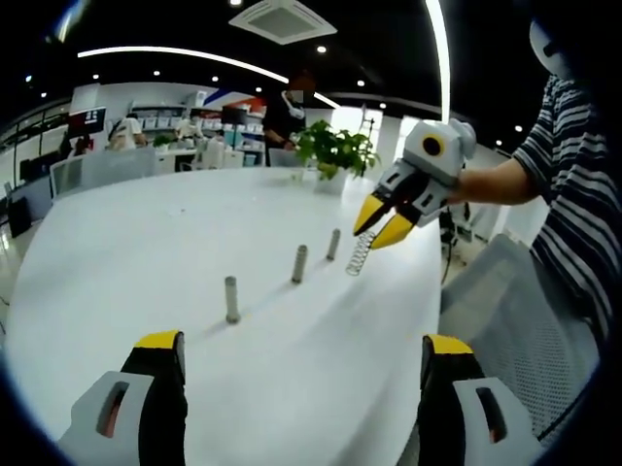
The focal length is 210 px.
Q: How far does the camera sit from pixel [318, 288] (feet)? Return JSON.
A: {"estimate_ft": 0.9}
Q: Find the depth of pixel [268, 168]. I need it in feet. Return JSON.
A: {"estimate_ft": 4.6}
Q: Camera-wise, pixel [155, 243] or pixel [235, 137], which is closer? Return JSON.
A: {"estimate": "pixel [155, 243]"}
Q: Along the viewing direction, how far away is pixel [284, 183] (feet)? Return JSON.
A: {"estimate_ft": 3.1}
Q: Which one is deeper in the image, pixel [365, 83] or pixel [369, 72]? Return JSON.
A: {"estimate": "pixel [365, 83]"}
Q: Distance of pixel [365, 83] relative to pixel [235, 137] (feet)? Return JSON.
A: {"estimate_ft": 10.1}
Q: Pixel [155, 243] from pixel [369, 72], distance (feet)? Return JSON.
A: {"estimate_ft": 15.0}
